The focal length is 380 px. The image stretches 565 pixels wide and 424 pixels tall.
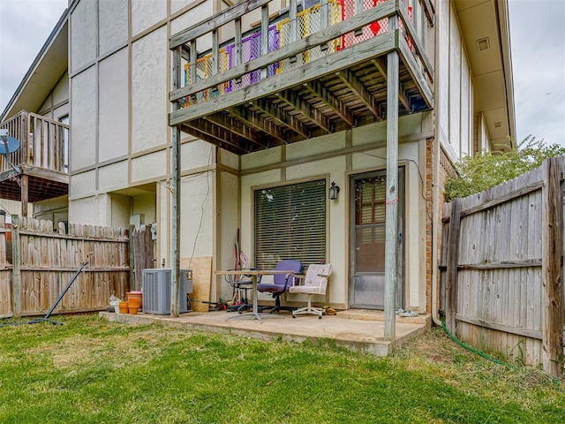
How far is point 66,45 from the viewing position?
1035 cm

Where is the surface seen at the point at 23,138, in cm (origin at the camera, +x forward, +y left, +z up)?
(827, 566, 161)

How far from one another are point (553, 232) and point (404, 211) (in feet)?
7.63

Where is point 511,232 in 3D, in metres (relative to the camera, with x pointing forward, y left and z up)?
(3.43, -2.08, -0.19)

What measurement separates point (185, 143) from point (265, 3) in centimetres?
327

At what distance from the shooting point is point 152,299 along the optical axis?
595 cm

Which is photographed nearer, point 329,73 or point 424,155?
point 329,73

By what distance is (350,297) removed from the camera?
5500 millimetres

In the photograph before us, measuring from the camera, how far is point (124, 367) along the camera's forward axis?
3219 mm

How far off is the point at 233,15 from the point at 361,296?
4172 mm

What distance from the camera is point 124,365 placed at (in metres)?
3.31

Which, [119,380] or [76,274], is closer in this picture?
[119,380]

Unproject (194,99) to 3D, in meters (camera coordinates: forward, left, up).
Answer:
(5.76, 1.34, 1.71)

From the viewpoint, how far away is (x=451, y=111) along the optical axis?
6.39m

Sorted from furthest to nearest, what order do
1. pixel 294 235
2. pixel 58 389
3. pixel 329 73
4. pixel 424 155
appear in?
pixel 294 235 → pixel 424 155 → pixel 329 73 → pixel 58 389

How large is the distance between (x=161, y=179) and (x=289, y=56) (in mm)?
4097

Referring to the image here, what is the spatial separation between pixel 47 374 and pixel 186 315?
2.63m

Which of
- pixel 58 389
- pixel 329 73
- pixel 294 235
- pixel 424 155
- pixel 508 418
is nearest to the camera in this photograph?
pixel 508 418

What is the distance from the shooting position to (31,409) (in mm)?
2396

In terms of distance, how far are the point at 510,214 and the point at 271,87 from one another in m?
2.87

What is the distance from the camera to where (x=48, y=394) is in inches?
105

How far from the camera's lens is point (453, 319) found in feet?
14.7

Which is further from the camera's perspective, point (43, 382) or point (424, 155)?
point (424, 155)
